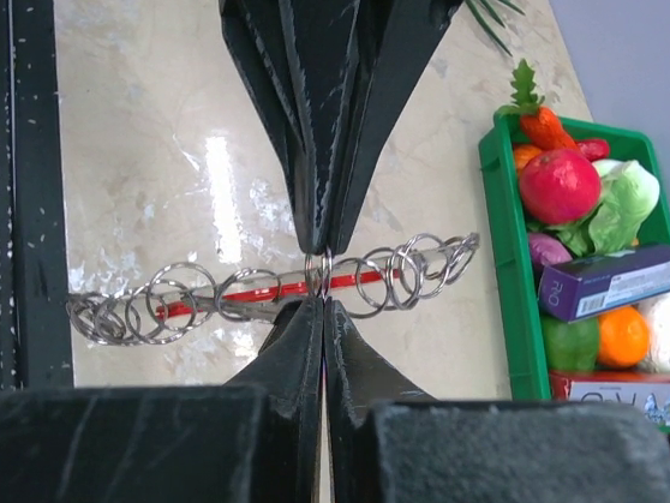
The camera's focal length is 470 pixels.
Q1. Can you measure pixel 33,64 to pixel 243,153, in inches?
A1. About 8.6 in, straight-line.

Q2. What's the distance to pixel 33,64 from the camera position, in inches?
A2. About 17.8 in from the camera.

Q3. From the camera, how far is pixel 414,112, in inches?
A3. 23.3 in from the camera.

Q4. 9 in: is pixel 322,148 farther than that from the camera?
A4. no

Q5. Where along the depth axis is pixel 474,75, counting from the camera, in inches?
A5. Its depth is about 25.5 in.

Q6. Estimate the distance between the camera and pixel 429,379. In inches, please.
A6. 19.4 in or so.

Q7. Could you estimate how far pixel 243,153 is from the camera, in inches?
A7. The depth is 19.6 in.

